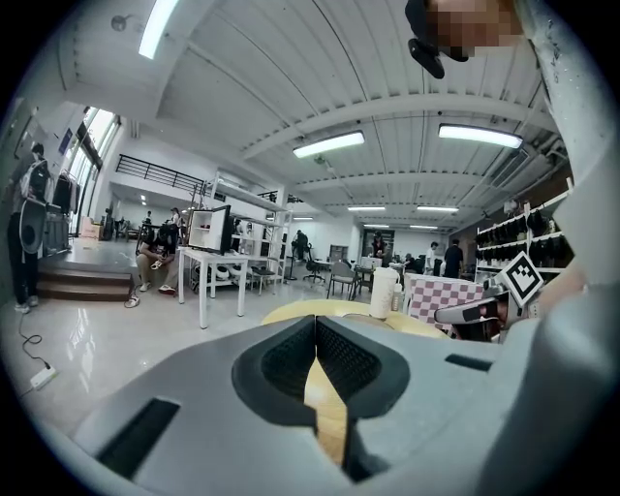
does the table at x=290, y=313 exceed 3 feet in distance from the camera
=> No.
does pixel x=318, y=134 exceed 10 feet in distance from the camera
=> No.
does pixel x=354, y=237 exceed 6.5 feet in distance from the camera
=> Yes.
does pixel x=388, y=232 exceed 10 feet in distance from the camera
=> Yes.
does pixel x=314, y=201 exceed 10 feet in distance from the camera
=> Yes.
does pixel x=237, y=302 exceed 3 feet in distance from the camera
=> Yes.
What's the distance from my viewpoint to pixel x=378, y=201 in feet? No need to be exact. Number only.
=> 15
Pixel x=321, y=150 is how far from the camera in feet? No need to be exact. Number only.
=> 7
